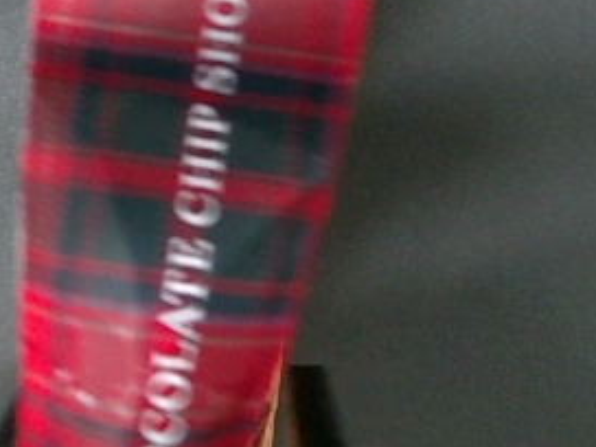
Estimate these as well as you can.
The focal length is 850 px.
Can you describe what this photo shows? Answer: A slightly blurry close-up of a red tartan packet with white lettering, in front of a dark grey surface.
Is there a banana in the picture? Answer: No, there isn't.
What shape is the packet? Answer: Long and roughly rectangular.
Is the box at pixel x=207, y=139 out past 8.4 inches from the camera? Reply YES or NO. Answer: NO
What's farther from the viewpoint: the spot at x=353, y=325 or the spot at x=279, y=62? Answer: Between the spot at x=353, y=325 and the spot at x=279, y=62, the more distant from the lens is the spot at x=353, y=325.
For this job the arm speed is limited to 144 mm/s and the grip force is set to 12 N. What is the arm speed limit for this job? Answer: The arm speed limit is 144 mm/s.
